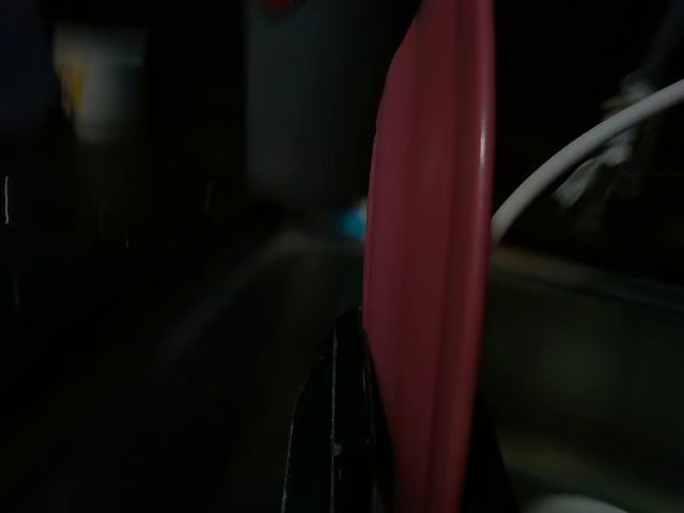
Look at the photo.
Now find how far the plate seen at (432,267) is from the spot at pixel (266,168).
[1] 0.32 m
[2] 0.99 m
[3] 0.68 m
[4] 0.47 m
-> [1] 0.32 m
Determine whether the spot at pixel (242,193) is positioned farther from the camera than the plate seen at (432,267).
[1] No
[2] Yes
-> [2] Yes
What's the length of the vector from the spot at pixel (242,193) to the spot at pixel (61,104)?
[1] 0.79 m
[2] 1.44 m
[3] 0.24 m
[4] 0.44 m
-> [3] 0.24 m
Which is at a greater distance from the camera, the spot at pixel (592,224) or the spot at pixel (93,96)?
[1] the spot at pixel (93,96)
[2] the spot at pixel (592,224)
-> [1] the spot at pixel (93,96)
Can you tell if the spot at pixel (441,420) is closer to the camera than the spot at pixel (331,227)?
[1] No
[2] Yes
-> [2] Yes
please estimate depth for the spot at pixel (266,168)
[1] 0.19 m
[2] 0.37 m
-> [2] 0.37 m
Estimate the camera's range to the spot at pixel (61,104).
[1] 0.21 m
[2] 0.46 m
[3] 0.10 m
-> [2] 0.46 m
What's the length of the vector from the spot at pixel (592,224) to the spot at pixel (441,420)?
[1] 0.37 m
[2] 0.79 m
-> [1] 0.37 m
